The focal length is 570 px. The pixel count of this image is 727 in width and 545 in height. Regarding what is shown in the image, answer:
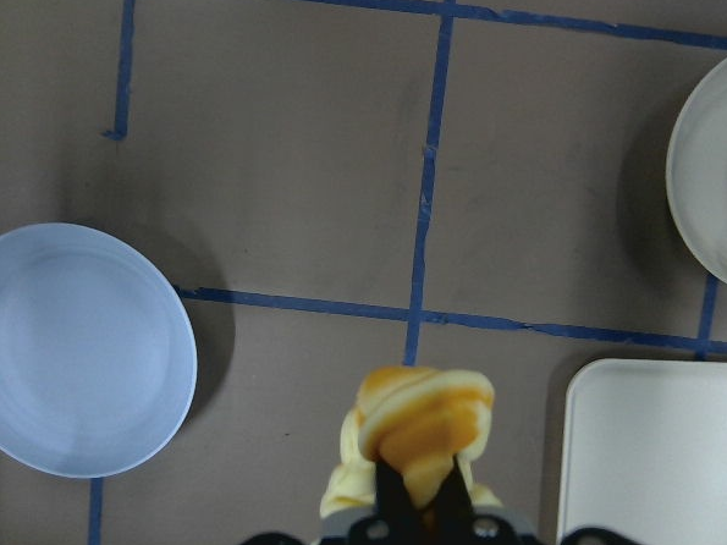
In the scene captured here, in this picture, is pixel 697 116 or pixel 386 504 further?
pixel 697 116

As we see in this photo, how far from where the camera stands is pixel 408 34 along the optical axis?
0.439 m

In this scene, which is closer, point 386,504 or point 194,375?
point 386,504

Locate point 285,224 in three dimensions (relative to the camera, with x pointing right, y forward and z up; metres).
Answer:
(-0.062, 0.453, 0.038)

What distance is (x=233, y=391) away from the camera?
46.7cm

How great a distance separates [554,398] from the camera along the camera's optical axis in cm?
46.4

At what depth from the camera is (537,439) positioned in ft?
1.534

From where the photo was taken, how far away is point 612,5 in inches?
17.15

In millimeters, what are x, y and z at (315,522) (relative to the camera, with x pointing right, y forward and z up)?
(-40, 477, -210)

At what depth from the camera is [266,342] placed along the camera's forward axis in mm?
463

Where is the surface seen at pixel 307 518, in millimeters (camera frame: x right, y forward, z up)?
(-47, 477, -207)

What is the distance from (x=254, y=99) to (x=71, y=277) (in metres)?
0.203

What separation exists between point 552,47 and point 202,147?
284mm

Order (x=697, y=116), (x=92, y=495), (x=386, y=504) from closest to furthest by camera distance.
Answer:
(x=386, y=504) → (x=697, y=116) → (x=92, y=495)

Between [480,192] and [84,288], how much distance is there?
1.063ft

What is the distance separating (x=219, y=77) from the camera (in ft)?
1.455

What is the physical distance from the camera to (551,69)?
44.0cm

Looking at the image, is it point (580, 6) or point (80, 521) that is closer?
point (580, 6)

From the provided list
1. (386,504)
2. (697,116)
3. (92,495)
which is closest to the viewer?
(386,504)

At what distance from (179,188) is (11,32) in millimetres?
174

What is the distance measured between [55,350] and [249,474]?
0.187 m

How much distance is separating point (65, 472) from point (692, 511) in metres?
0.514

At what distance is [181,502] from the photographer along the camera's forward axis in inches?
18.77
